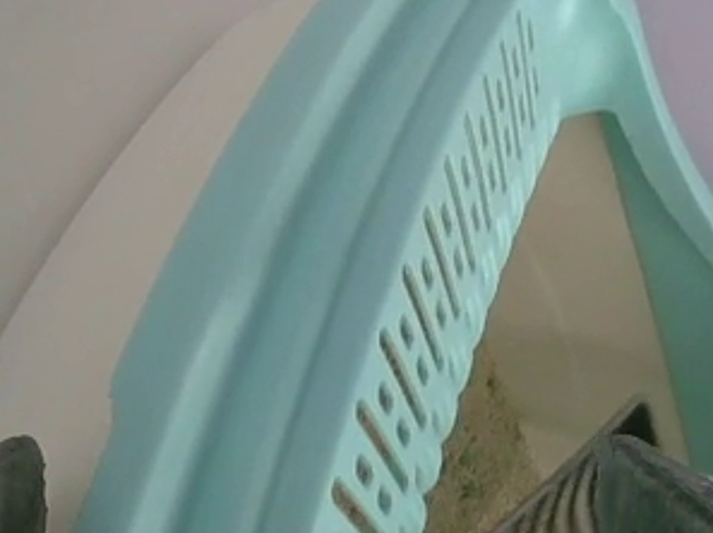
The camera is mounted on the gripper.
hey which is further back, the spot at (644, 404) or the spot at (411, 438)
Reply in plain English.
Ranking the spot at (644, 404) and the spot at (411, 438) by depth, the farther comes out as the spot at (644, 404).
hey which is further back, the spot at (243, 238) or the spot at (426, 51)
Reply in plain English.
Ranking the spot at (243, 238) and the spot at (426, 51) by depth, the farther comes out as the spot at (426, 51).
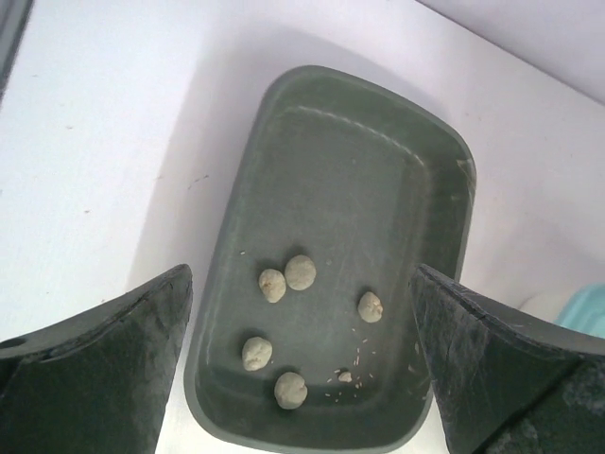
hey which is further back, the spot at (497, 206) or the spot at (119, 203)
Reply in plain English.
Ranking the spot at (497, 206) and the spot at (119, 203) by depth, the farther comes out as the spot at (497, 206).
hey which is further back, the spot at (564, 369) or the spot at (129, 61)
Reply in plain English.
Ranking the spot at (564, 369) and the spot at (129, 61) by depth, the farther comes out as the spot at (129, 61).
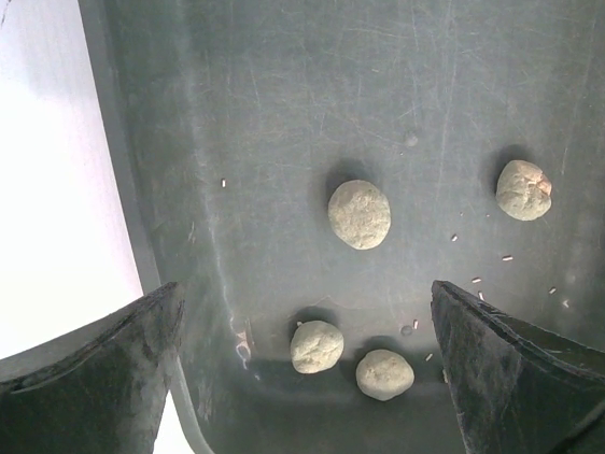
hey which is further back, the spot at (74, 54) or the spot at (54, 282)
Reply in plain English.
Ranking the spot at (74, 54) and the spot at (54, 282) by depth, the farther comes out as the spot at (54, 282).
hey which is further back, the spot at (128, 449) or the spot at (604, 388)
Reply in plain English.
Ranking the spot at (128, 449) and the spot at (604, 388) by depth, the farther comes out as the spot at (128, 449).
